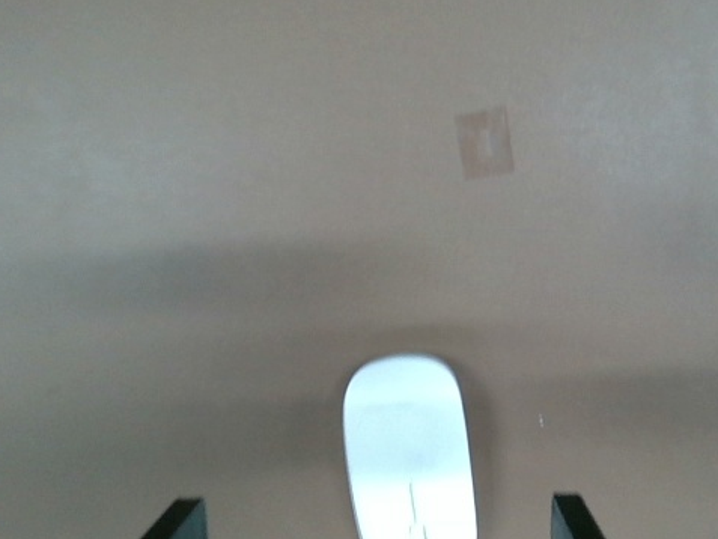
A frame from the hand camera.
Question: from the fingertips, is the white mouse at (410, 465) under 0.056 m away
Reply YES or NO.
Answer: NO

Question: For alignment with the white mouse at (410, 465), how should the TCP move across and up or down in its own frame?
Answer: 0.006 m to the right; 0.034 m down

